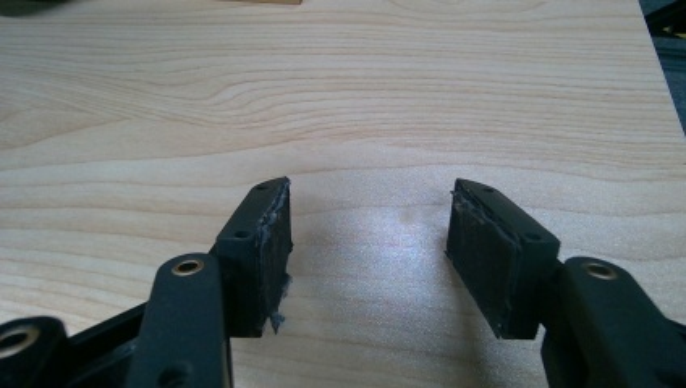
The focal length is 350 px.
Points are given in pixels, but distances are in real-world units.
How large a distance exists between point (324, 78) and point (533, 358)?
12.8 centimetres

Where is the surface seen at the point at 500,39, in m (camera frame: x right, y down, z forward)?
(0.071, -0.069, 0.157)

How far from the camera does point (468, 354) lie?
0.101m

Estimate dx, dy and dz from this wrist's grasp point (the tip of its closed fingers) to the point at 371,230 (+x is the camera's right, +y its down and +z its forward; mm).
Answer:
(1, 6, 7)

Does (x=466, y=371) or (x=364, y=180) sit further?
(x=364, y=180)

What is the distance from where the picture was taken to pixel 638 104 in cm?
13.4

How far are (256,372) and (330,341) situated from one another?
0.023 meters

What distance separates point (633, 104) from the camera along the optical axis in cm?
13.4

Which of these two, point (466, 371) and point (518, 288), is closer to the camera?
point (518, 288)

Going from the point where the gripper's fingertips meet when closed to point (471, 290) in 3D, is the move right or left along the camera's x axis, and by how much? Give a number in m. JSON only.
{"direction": "right", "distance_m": 0.023}

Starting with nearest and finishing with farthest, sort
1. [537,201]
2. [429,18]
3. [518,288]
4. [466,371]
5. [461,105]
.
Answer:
[518,288] → [466,371] → [537,201] → [461,105] → [429,18]

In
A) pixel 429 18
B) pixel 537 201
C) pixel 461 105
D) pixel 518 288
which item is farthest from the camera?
pixel 429 18

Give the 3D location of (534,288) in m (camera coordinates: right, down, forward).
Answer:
(0.039, 0.019, 0.070)

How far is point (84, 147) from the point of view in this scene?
0.148 meters

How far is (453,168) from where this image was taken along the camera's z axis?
12.9cm

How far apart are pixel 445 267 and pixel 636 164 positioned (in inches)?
3.11

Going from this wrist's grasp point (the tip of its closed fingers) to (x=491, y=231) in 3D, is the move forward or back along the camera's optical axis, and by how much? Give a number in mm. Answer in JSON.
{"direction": "back", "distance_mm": 35}

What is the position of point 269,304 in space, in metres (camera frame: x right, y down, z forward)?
(-0.016, 0.024, 0.077)

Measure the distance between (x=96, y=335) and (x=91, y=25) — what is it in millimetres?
205

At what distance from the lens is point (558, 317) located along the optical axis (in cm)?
6.6

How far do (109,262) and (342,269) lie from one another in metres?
0.081

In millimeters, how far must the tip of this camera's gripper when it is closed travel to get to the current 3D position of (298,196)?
29

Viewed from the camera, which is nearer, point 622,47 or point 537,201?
point 537,201

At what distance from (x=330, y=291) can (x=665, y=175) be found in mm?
120

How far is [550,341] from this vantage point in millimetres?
68

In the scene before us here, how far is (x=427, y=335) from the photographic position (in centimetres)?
10.4

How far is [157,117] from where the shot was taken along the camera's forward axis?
0.500 ft
